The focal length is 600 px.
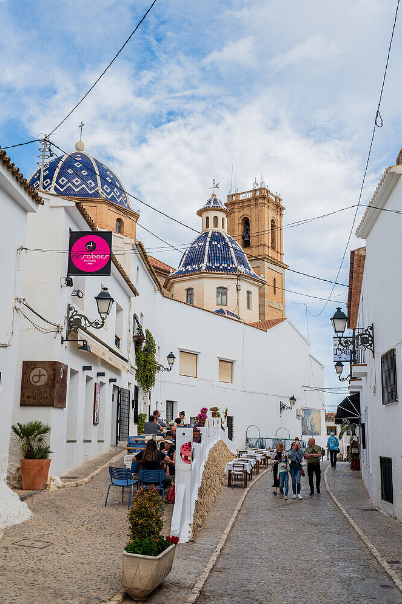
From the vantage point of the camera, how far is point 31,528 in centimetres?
934

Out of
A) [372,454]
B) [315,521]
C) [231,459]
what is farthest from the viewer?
[231,459]

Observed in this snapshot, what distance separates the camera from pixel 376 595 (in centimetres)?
700

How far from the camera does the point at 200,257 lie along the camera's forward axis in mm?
42921

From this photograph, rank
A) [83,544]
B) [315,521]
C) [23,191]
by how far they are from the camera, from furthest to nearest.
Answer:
[315,521], [23,191], [83,544]

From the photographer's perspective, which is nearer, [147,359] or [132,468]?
[132,468]

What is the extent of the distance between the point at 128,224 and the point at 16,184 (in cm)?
2215

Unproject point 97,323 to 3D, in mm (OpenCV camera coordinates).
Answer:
(-2503, 523, 14575)

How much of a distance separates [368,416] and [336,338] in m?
4.51

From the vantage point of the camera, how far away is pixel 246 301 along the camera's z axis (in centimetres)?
4160

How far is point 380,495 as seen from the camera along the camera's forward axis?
13931 millimetres

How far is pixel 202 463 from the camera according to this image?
1374cm

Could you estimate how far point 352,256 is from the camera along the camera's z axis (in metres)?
18.3

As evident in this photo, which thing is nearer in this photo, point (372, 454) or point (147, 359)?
point (372, 454)

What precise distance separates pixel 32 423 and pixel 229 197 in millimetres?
53005

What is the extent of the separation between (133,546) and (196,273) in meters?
35.2

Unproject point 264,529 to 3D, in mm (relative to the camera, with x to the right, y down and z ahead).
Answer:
(1216, 4378, 11527)

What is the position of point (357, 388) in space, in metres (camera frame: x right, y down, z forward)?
(5.55, 3.06, 21.19)

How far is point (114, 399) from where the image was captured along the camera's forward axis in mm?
21076

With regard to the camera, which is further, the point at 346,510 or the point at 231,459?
the point at 231,459

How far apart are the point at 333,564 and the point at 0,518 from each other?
5.06m

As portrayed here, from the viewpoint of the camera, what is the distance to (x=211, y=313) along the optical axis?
107 ft

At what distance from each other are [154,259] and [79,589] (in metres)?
43.8
